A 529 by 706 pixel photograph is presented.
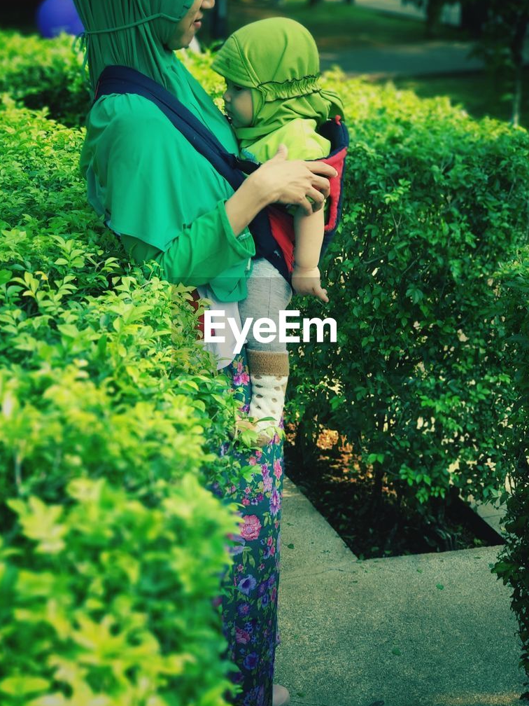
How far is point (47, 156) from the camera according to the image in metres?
3.55

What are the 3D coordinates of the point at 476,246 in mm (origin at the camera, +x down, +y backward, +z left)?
(-439, -4328, -871)

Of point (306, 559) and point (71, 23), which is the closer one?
point (306, 559)

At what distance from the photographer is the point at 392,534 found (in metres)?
4.65

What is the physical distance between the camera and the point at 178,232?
239 cm

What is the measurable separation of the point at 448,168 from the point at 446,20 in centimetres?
1897

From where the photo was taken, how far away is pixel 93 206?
278 centimetres

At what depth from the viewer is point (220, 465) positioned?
2.25m

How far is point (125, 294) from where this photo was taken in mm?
2267

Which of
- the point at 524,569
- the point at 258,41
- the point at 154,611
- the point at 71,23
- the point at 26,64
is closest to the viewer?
the point at 154,611

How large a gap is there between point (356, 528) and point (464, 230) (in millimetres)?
1456

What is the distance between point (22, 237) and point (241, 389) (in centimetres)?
64

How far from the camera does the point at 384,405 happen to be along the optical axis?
444 centimetres

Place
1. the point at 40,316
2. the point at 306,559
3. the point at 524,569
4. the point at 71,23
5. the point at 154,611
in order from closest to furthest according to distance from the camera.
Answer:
the point at 154,611, the point at 40,316, the point at 524,569, the point at 306,559, the point at 71,23

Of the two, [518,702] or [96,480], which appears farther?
[518,702]

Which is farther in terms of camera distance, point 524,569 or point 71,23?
point 71,23

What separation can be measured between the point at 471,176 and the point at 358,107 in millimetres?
1148

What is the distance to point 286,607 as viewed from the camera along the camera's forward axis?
12.8ft

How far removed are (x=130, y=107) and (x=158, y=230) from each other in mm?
284

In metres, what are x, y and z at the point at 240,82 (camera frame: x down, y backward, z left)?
(-0.66, -2.58, 0.06)

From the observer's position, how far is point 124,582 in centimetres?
141

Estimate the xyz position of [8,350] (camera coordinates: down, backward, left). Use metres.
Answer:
(0.00, -2.01, 0.49)

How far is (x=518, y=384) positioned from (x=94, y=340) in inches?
58.6
